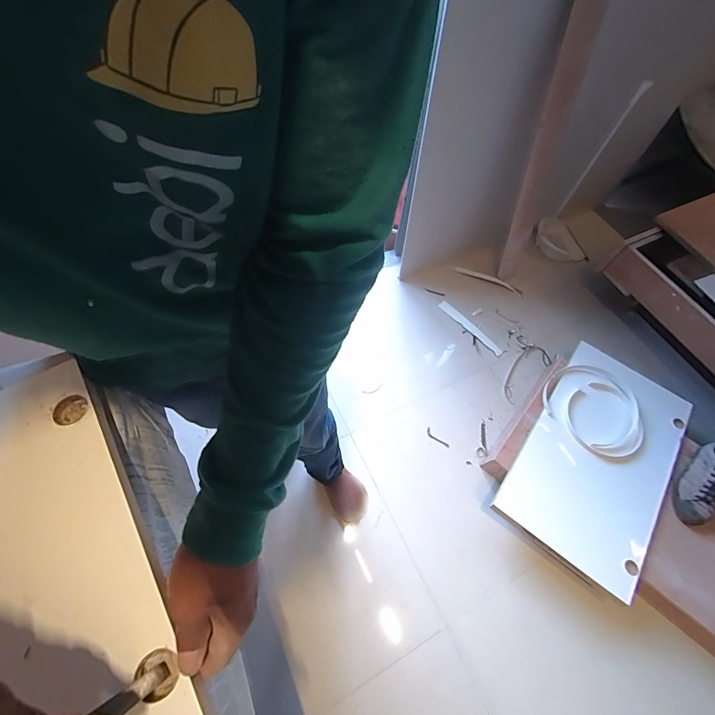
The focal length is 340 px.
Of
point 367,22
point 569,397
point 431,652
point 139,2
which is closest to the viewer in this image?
point 139,2

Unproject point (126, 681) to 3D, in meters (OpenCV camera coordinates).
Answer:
(-0.187, 0.263, 0.274)

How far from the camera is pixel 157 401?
1.738ft

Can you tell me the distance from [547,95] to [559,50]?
10.1cm

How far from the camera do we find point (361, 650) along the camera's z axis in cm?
89.6

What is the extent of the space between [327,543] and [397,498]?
9.78 inches

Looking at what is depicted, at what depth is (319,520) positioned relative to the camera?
41.03 inches

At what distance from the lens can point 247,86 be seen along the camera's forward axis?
156 mm

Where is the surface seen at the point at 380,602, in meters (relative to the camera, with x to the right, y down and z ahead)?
(0.064, 0.682, 0.944)

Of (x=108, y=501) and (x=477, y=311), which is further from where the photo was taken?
(x=477, y=311)

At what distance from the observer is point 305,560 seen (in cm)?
99.2

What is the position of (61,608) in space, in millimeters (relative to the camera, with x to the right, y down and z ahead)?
(-257, 218, 294)

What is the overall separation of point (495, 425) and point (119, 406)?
3.525 feet

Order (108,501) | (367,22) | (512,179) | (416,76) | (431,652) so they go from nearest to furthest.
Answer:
(367,22)
(416,76)
(108,501)
(431,652)
(512,179)

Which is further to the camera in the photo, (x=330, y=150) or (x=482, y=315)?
(x=482, y=315)

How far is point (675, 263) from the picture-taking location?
1257 mm

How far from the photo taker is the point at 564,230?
1577 mm

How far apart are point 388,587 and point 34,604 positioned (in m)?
0.884

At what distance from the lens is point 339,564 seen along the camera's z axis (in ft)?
3.265

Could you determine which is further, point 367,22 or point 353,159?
point 353,159

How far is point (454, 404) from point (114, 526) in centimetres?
108.2

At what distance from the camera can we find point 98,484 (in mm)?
339

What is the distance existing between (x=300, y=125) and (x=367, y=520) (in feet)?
3.476
